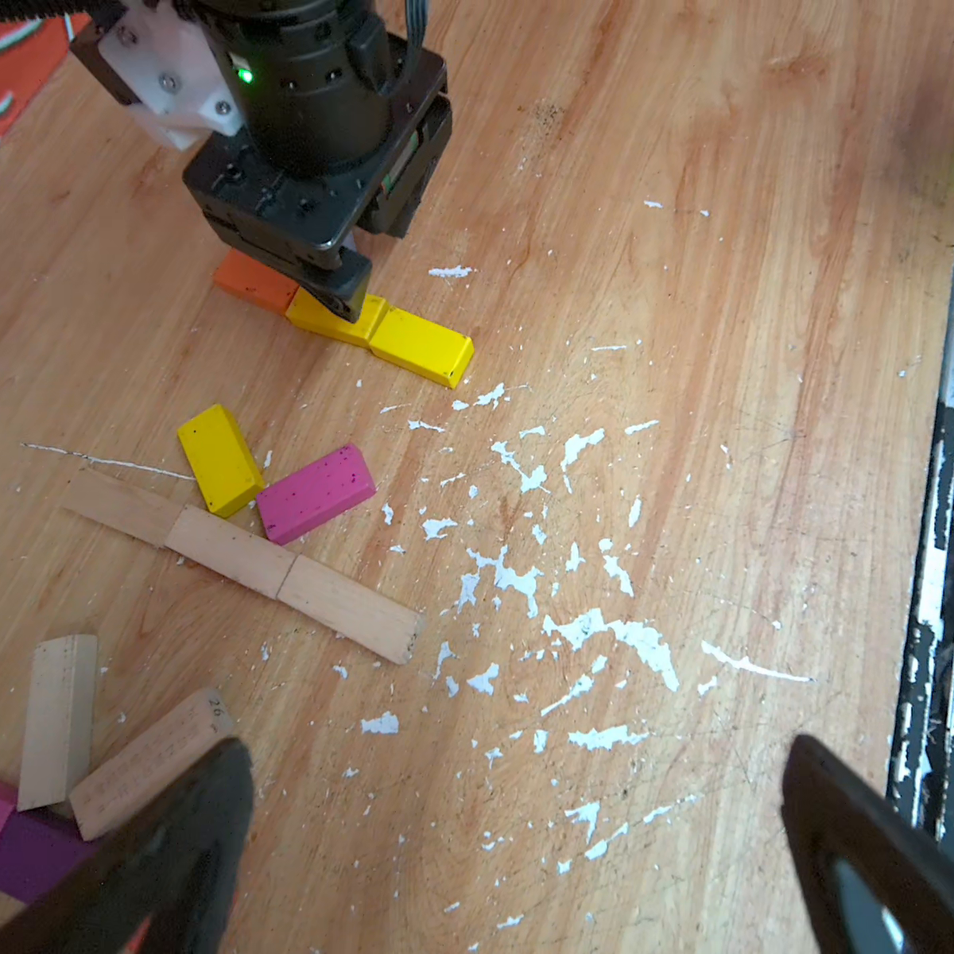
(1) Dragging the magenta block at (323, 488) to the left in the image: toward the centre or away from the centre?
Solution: Away from the centre
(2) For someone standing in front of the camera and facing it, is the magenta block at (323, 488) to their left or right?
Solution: Right
